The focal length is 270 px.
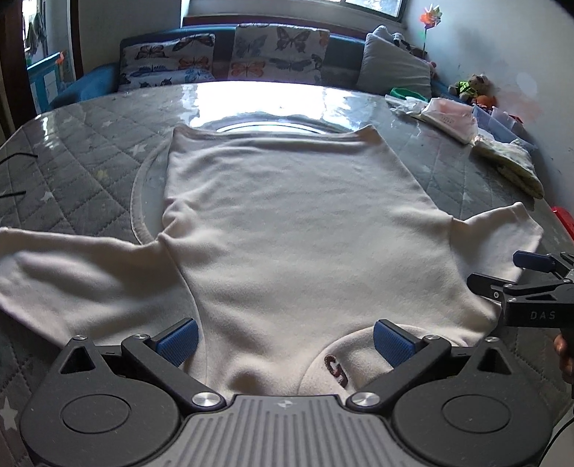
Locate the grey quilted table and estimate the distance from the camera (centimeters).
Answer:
[83,143], 30.7 centimeters

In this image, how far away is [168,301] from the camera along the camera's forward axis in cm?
17.0

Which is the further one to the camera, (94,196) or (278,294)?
(94,196)

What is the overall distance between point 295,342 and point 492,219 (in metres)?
0.308

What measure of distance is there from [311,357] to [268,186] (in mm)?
173

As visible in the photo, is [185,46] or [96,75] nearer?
[96,75]

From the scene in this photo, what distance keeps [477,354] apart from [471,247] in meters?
0.229

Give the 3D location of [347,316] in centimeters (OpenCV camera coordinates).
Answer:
(4.2, 5.7, 17.9)

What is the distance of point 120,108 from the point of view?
398 mm

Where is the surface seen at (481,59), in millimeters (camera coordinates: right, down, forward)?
(1479, -1359, 1355)

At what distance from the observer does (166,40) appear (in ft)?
4.311

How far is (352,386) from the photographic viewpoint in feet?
0.458

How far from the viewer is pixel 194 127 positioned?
348 mm

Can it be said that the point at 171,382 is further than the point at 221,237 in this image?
No

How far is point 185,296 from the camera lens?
174 millimetres

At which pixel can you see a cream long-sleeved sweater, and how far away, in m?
(292, 232), 0.231 m

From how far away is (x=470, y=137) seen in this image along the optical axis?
458mm

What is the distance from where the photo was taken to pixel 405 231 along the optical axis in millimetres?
250

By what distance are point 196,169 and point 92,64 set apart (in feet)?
6.859

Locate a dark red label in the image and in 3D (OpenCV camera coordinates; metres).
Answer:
[334, 368], at (0.029, 0.079, 0.145)
